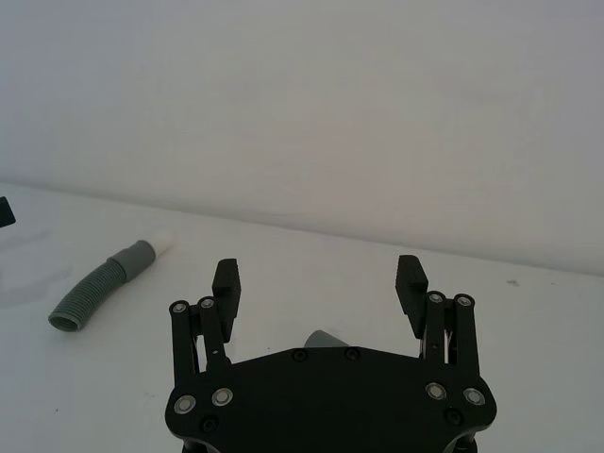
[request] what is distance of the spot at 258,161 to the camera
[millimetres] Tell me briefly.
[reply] I'd say 424 millimetres.
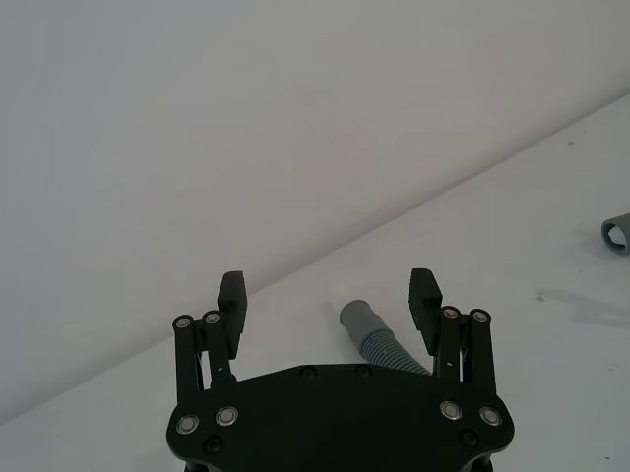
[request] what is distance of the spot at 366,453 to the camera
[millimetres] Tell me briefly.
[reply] I'd say 88 millimetres.
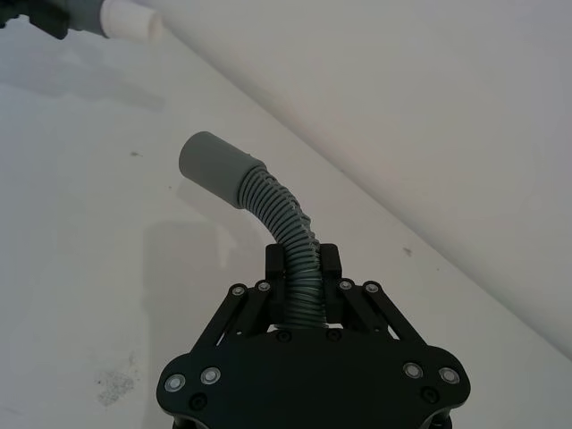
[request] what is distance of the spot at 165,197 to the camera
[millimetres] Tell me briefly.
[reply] I'd say 293 millimetres.
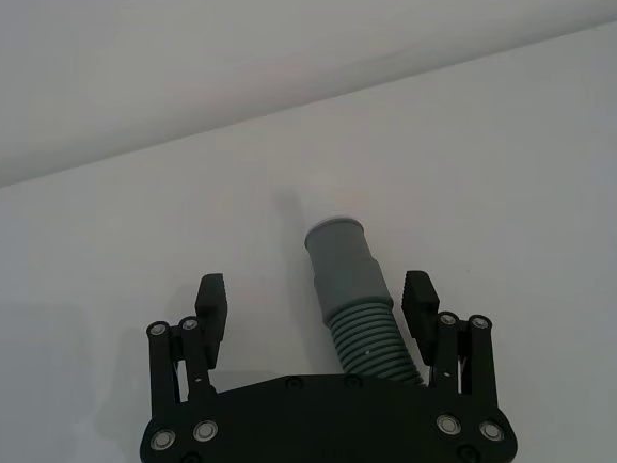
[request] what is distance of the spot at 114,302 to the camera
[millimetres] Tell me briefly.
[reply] I'd say 203 millimetres.
